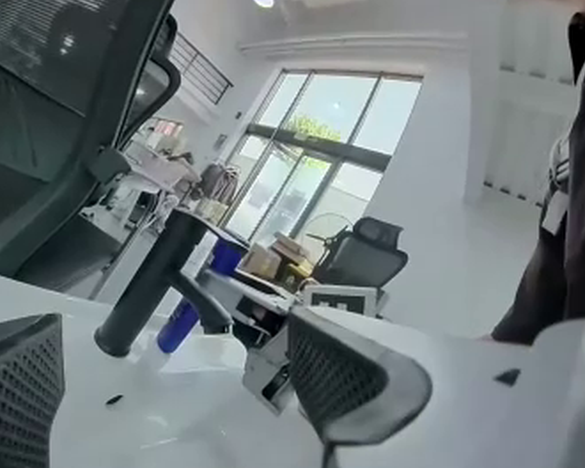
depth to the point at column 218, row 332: 9 inches
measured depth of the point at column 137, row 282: 9 inches
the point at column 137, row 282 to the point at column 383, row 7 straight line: 224 inches
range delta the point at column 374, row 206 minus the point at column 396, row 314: 19 inches
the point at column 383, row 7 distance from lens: 156 inches
